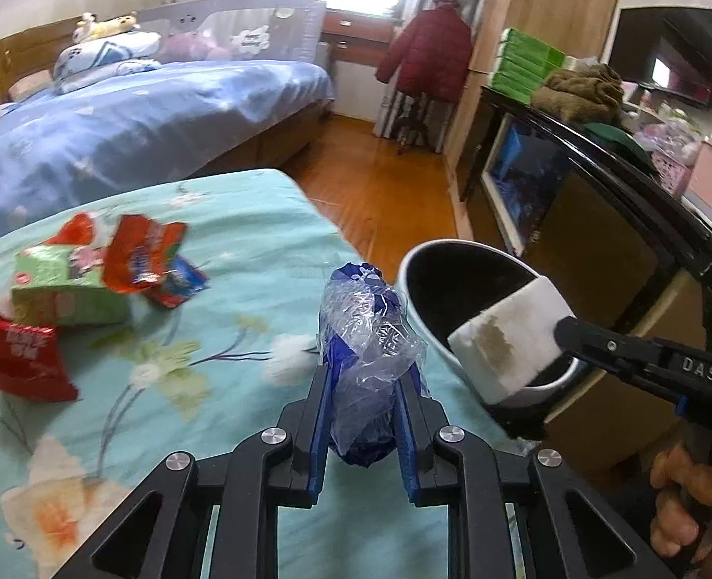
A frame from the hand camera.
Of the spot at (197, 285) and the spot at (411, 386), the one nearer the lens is the spot at (411, 386).
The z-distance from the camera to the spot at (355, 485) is 13.3 cm.
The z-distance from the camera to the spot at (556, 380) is 23.1 cm.
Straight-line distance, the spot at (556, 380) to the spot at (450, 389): 12.5 cm.
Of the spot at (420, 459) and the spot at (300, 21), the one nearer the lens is the spot at (420, 459).
